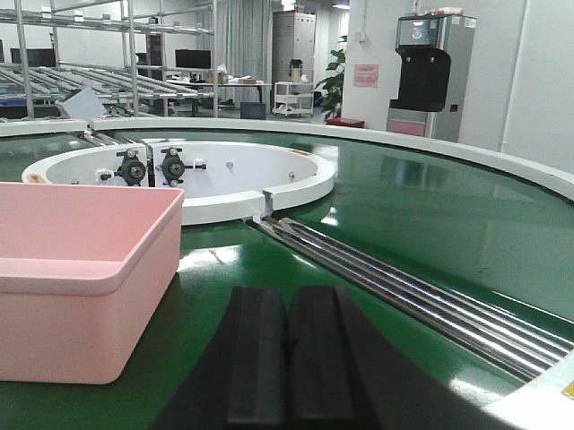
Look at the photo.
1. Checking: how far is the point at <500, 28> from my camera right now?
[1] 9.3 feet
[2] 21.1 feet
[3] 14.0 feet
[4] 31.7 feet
1
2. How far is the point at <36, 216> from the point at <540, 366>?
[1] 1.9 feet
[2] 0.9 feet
1
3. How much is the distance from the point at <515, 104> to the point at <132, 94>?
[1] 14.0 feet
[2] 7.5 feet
2
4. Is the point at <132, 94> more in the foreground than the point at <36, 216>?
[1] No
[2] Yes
1
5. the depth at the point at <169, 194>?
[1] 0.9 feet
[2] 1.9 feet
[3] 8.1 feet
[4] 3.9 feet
2
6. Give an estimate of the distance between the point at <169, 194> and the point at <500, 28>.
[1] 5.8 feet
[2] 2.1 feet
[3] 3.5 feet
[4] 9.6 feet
4
